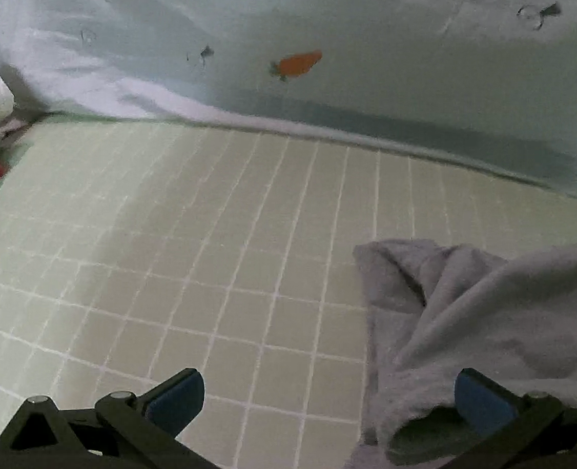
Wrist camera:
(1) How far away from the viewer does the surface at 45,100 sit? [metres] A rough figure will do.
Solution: 0.52 metres.
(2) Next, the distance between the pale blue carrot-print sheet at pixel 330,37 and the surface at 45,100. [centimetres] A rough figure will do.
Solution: 47 centimetres.
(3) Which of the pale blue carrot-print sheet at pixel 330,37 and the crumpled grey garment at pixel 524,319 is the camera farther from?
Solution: The pale blue carrot-print sheet.
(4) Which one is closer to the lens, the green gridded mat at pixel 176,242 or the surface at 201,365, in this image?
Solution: The surface at 201,365.
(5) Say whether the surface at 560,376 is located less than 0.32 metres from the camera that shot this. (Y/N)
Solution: Y.
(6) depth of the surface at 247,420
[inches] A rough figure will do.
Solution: 9 inches.
